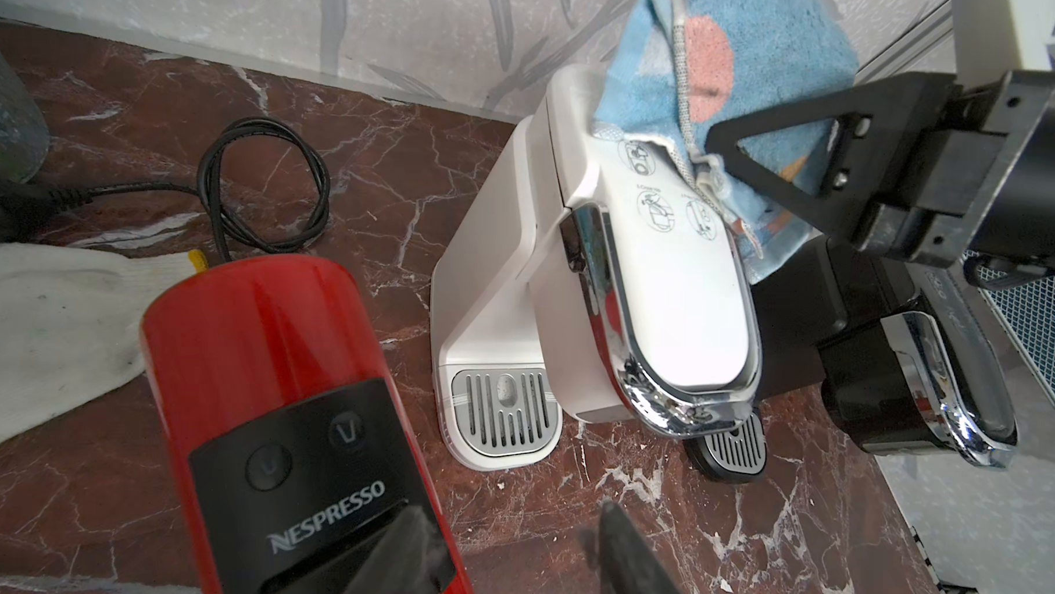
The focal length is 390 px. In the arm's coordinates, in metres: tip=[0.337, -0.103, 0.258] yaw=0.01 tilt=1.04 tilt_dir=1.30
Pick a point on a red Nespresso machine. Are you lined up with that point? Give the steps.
Red Nespresso machine: at (271, 366)
Spot straight below the gripper: (373, 531)
Offset right in the picture: about -0.067 m
Offset up in the picture: about 0.045 m
Picture right, in the arm's axes = (cos(yaw), sin(yaw)) = (cos(0.01), sin(0.01)) = (1.000, 0.010)
Picture up, in the arm's axes = (-sin(yaw), cos(yaw)) = (-0.010, 1.000)
Move = offset right * picture right + offset up * picture up = -0.067 * (1.000, 0.010) + 0.045 * (-0.010, 1.000) = (-0.067, 0.044) m
New position = tip + move = (0.337, -0.103) + (-0.067, 0.044) = (0.270, -0.059) m
Distance to move = sqrt((-0.067)^2 + 0.044^2) = 0.080 m
Lined up (within 0.02 m)? 0.080 >= 0.02, so no
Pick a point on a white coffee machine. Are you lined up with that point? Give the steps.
White coffee machine: at (671, 283)
Spot straight below the gripper: (373, 531)
Offset right in the picture: about 0.086 m
Offset up in the picture: about 0.094 m
Picture right, in the arm's axes = (cos(yaw), sin(yaw)) = (cos(0.01), sin(0.01)) = (1.000, 0.010)
Picture up, in the arm's axes = (-sin(yaw), cos(yaw)) = (-0.010, 1.000)
Move = offset right * picture right + offset up * picture up = 0.086 * (1.000, 0.010) + 0.094 * (-0.010, 1.000) = (0.085, 0.095) m
New position = tip + move = (0.337, -0.103) + (0.085, 0.095) = (0.422, -0.008) m
Distance to move = sqrt(0.085^2 + 0.095^2) = 0.127 m
Lined up (within 0.02 m)? 0.127 >= 0.02, so no
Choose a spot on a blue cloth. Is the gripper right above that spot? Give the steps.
Blue cloth: at (761, 58)
Spot straight below the gripper: (373, 531)
Offset right in the picture: about 0.113 m
Offset up in the picture: about 0.190 m
Picture right, in the arm's axes = (cos(yaw), sin(yaw)) = (cos(0.01), sin(0.01)) = (1.000, 0.010)
Picture up, in the arm's axes = (-sin(yaw), cos(yaw)) = (-0.010, 1.000)
Move = offset right * picture right + offset up * picture up = 0.113 * (1.000, 0.010) + 0.190 * (-0.010, 1.000) = (0.111, 0.191) m
New position = tip + move = (0.337, -0.103) + (0.111, 0.191) = (0.448, 0.088) m
Distance to move = sqrt(0.111^2 + 0.191^2) = 0.221 m
Lined up (within 0.02 m)? 0.221 >= 0.02, so no
